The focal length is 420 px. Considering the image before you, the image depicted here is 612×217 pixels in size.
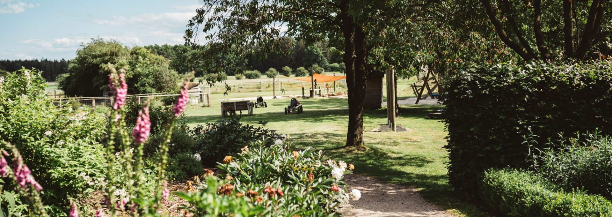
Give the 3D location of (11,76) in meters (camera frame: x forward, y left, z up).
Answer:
(4.73, 3.34, 0.36)

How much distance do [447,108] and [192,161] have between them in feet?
13.8

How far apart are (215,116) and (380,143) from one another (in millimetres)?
10588

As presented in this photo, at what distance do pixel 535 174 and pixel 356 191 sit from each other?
2.83 meters

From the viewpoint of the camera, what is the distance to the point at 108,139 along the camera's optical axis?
2.24 metres

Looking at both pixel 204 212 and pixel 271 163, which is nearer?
pixel 204 212

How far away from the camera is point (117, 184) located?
15.6 feet

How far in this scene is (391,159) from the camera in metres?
9.56

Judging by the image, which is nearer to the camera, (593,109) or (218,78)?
(593,109)

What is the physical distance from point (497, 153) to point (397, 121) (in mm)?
10929

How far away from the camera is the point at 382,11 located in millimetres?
7641

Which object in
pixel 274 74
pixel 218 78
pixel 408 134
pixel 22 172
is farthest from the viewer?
pixel 274 74

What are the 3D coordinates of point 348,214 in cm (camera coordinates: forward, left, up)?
(370, -38, -94)

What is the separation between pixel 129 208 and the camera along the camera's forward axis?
190 inches

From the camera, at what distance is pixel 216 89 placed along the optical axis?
5012 cm

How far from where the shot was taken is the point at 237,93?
152ft

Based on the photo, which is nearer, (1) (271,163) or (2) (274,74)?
(1) (271,163)

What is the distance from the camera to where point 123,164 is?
7.22ft

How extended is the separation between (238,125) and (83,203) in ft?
11.7

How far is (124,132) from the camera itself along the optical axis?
2.15 m

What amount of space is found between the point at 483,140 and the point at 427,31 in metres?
2.79

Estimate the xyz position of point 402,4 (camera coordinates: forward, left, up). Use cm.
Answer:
(742, -171, 184)

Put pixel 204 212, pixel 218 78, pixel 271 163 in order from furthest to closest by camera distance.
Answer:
pixel 218 78 > pixel 271 163 > pixel 204 212
